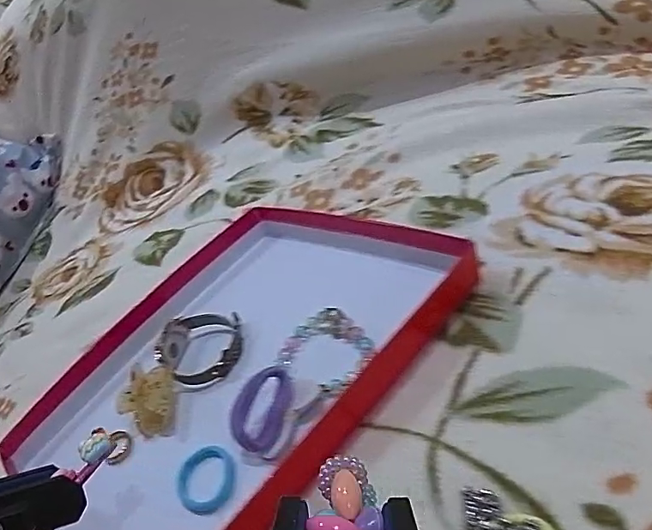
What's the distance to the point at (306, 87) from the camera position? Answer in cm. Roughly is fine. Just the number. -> 57
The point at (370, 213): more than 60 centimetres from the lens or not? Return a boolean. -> False
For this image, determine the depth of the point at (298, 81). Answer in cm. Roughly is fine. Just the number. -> 57
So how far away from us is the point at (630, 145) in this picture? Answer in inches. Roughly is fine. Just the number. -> 14
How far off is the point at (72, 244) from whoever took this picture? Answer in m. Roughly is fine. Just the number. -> 0.69
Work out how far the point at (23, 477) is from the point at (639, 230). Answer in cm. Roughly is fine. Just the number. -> 34
